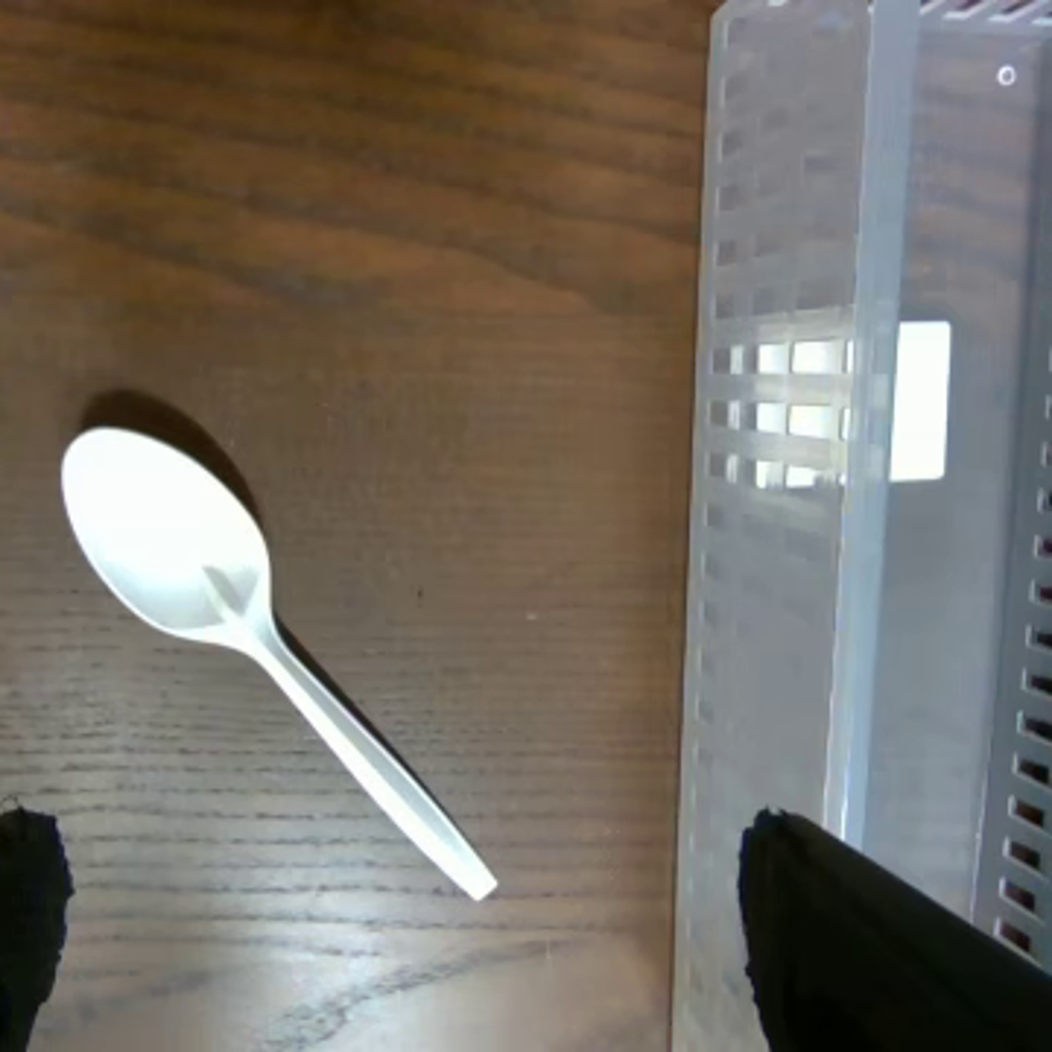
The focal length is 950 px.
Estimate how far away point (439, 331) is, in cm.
24.9
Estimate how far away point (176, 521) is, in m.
0.23
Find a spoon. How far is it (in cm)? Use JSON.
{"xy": [168, 536], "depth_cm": 23.5}
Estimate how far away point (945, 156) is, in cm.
26.5
